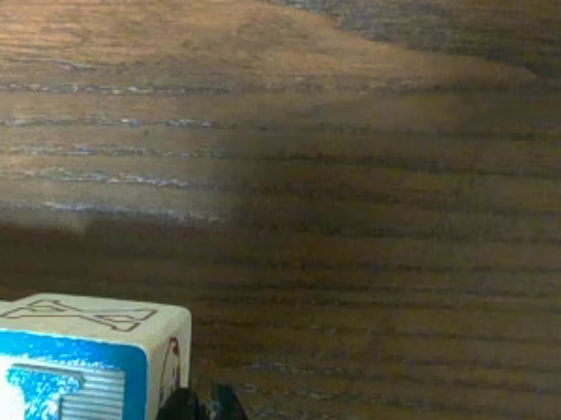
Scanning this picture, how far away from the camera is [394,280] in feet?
0.343

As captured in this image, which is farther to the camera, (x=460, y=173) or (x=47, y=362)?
(x=460, y=173)

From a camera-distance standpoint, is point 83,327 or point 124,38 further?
point 124,38

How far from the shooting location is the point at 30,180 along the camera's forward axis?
4.22 inches

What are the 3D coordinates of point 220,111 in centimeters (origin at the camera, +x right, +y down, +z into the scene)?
(-1.1, -1.7, 10.6)

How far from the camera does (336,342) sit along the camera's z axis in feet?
0.344

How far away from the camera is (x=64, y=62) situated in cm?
10.7

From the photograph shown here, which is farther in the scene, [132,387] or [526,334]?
[526,334]

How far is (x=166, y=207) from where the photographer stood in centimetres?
10.6

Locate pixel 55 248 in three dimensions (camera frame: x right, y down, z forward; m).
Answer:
(-0.041, 0.007, 0.107)

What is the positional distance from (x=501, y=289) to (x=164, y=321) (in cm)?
5.4

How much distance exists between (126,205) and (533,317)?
0.229 ft

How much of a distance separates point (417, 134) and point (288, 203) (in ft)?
0.078

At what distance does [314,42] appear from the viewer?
0.345 ft

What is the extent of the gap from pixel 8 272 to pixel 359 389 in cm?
6.6

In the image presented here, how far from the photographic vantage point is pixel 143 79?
0.106 meters

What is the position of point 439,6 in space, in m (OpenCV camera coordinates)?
(0.025, -0.033, 0.105)

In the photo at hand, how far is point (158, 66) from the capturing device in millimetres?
106

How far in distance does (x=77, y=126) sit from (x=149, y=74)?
16mm

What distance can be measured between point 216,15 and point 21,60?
0.037m

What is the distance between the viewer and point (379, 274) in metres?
0.105
